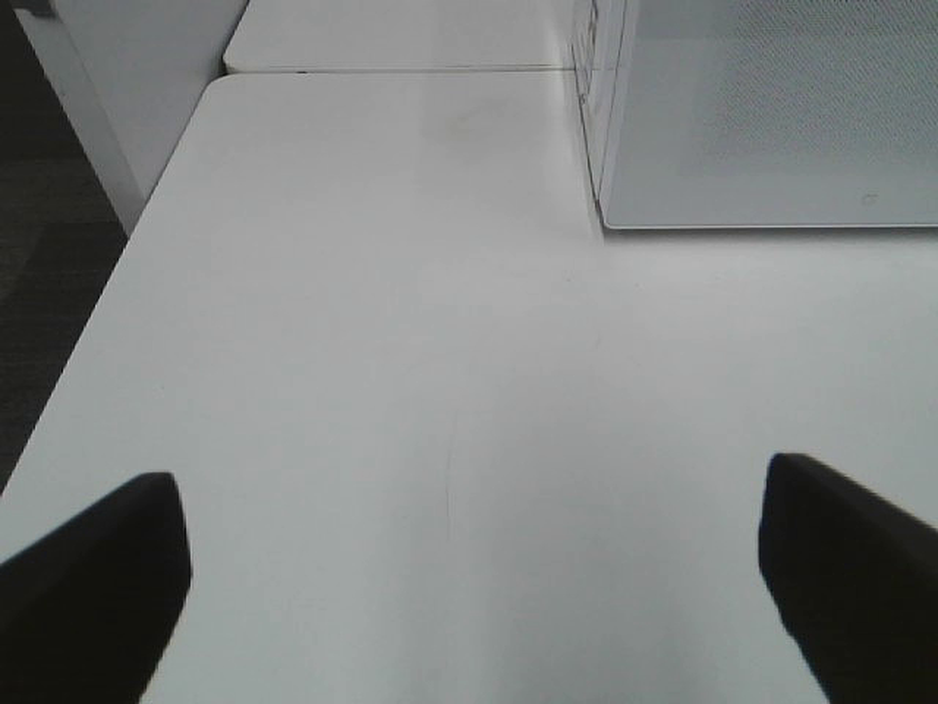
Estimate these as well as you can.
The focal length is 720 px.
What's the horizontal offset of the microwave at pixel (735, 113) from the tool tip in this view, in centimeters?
Right 17.2 cm

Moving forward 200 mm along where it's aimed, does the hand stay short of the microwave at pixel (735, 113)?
Yes

